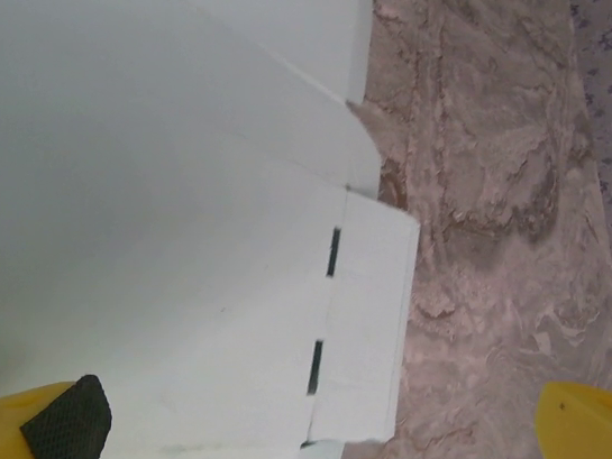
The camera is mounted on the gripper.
**Check whether the distance from the camera to the surface at x=437, y=118 exceeds 30 inches.**
No.

**the surface at x=89, y=309 further than 2.4 inches from cam**
Yes.

**For the surface at x=19, y=343 and the surface at x=352, y=303, which is farther from the camera?**
The surface at x=352, y=303.

**From the camera, how far is the surface at x=482, y=334? Don't use digits.**
Twelve inches.

**Find the depth of the surface at x=238, y=437. Don't use digits.**
Six inches.

**What is the distance between the surface at x=352, y=303 and the surface at x=19, y=343, measured point to point? Don't use digits.**
Five inches.

**What's the camera's distance to the surface at x=476, y=415? Don't use digits.**
Eleven inches.

